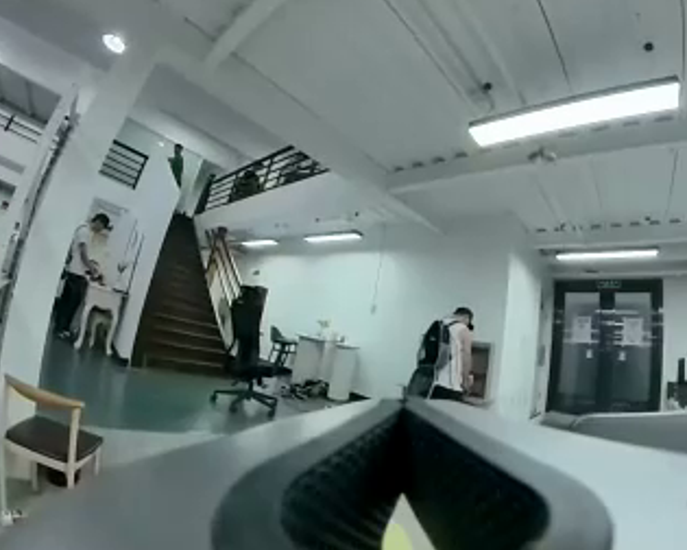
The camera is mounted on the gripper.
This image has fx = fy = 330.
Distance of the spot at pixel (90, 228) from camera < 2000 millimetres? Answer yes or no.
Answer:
No.
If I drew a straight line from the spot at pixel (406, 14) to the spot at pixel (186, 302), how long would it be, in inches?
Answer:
155.9 inches.
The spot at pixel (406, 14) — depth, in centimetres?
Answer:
135.5 centimetres.
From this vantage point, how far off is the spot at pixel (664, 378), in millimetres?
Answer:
3176 millimetres.
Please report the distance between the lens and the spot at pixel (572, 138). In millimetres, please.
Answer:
1829 millimetres.
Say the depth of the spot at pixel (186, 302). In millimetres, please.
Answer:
4103 millimetres.
